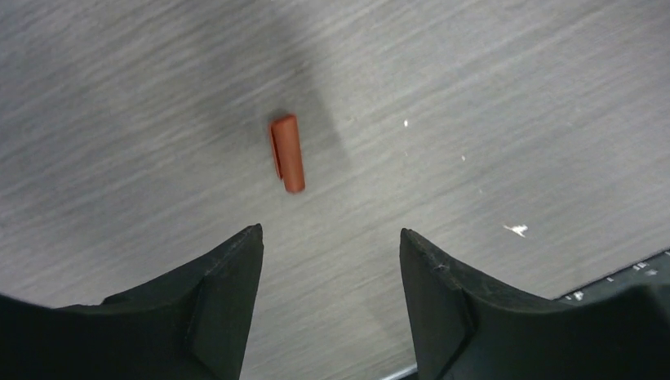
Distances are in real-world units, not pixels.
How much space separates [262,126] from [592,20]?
178 mm

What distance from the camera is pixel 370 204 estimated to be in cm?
21.5

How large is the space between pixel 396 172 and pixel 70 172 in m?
0.17

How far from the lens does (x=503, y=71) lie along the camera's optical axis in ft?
0.61

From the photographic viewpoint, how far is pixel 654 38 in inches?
7.53

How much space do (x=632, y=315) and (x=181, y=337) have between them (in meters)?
0.08

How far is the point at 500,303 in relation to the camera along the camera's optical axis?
0.220 ft

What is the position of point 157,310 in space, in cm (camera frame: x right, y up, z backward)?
(-3.4, -2.3, -6.8)

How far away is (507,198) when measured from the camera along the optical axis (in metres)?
0.23

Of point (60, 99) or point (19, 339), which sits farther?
point (60, 99)

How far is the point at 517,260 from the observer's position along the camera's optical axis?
0.27 m

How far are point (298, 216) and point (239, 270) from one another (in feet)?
0.30

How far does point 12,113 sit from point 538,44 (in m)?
0.25

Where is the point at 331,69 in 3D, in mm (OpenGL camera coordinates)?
(-2, 58, -170)

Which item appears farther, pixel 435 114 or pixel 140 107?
pixel 435 114

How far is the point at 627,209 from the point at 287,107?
263mm

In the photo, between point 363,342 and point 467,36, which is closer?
point 467,36

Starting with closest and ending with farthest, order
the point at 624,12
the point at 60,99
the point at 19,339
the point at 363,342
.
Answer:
the point at 19,339, the point at 60,99, the point at 624,12, the point at 363,342

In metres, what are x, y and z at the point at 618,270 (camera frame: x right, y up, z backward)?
(0.245, -0.069, -0.299)

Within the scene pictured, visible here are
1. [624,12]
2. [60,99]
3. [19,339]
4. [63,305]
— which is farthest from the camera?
[63,305]

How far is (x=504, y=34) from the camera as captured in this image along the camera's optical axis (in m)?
0.18

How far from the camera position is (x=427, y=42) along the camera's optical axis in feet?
0.56

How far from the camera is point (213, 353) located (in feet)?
0.32
